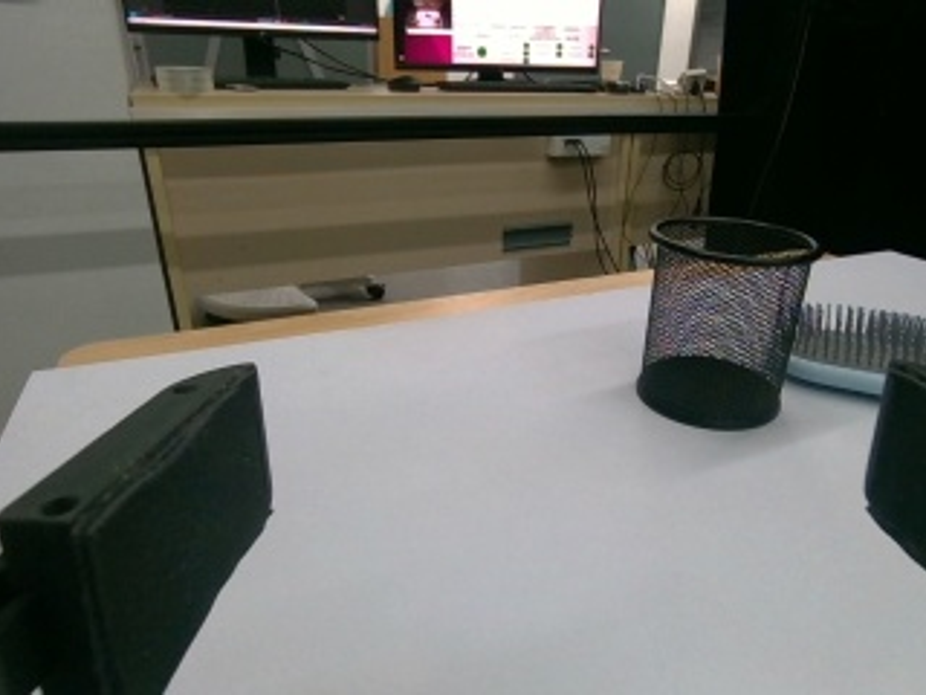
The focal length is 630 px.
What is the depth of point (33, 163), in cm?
114.5
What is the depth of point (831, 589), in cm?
23.6
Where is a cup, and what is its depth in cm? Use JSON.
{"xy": [733, 264], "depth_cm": 30.4}
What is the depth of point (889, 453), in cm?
8.7
